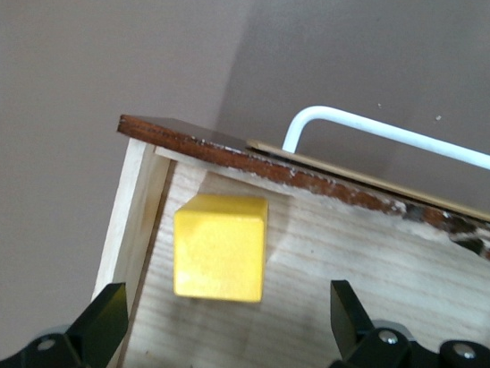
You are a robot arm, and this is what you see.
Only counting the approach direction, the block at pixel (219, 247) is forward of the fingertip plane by 0.03 meters.
